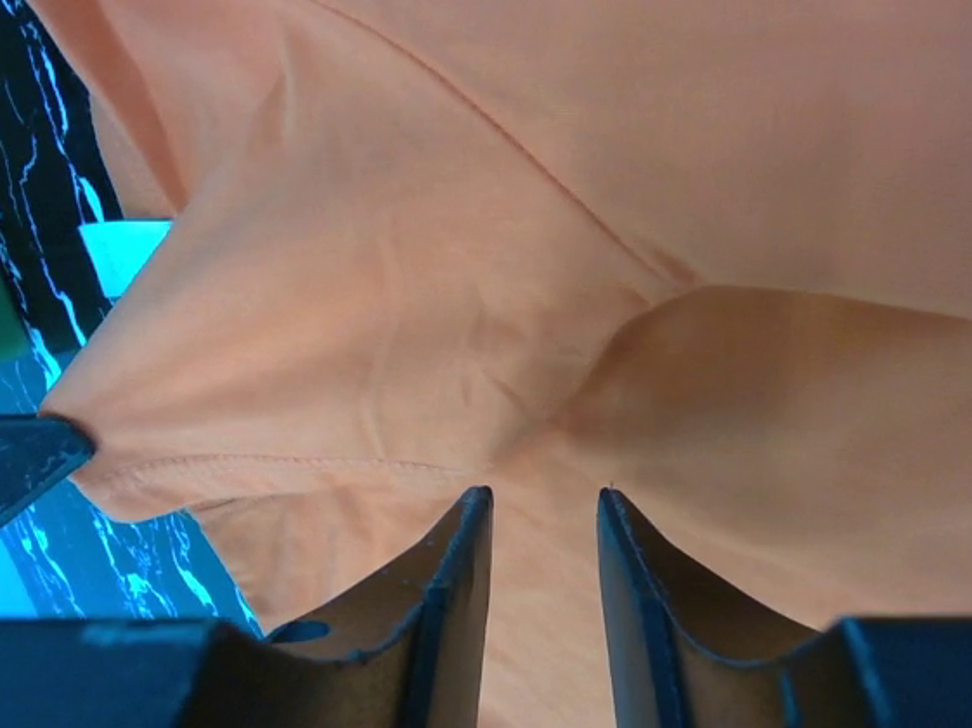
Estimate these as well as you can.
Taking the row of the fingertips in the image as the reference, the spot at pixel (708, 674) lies below it.
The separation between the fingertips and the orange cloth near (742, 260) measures 65 millimeters.
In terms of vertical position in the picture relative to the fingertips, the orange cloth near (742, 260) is further up.
